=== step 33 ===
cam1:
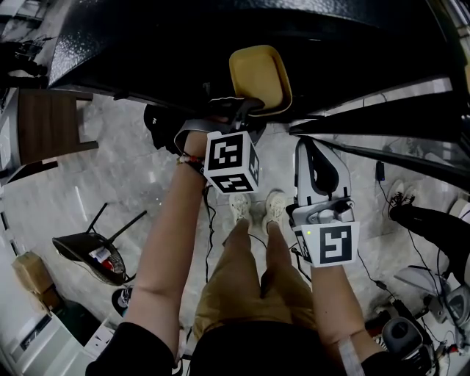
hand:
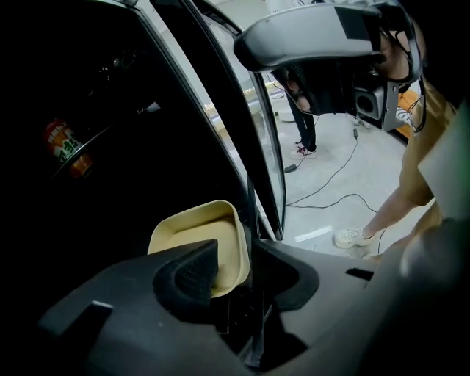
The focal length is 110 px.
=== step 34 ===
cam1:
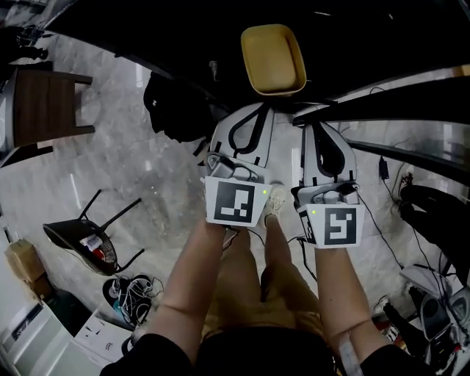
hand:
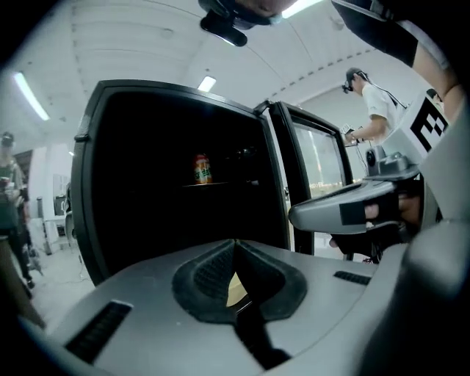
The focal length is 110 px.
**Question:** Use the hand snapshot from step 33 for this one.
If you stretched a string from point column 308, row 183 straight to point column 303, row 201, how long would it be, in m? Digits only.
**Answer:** 0.3

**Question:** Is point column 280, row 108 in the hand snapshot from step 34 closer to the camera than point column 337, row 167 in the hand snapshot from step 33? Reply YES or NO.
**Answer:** YES

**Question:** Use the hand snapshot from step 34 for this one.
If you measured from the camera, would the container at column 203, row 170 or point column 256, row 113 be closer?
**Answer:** point column 256, row 113

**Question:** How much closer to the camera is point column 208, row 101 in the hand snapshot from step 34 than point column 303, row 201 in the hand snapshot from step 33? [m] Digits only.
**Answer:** 1.0

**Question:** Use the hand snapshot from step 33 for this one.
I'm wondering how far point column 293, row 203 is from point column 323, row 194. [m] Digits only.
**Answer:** 0.4

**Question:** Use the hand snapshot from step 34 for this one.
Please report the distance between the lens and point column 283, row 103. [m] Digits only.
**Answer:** 0.2

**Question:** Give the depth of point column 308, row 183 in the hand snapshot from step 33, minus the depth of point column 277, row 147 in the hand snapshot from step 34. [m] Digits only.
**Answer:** 1.0

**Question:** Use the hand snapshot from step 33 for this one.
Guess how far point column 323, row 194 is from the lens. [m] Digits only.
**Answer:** 1.1

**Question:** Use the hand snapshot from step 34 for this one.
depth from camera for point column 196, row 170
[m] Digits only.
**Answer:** 0.3

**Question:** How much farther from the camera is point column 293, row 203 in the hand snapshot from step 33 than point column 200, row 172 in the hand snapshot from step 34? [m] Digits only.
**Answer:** 0.9

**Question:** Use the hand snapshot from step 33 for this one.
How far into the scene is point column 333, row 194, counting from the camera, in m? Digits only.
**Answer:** 1.1

